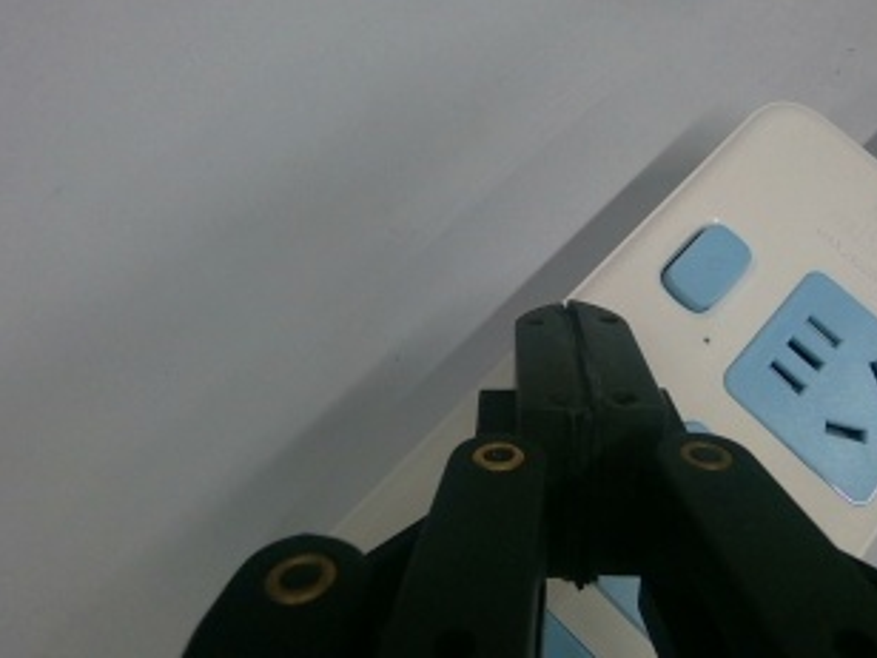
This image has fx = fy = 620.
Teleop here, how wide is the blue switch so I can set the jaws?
0.5 inches.
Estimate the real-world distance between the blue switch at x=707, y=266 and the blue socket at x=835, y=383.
1.3 inches.
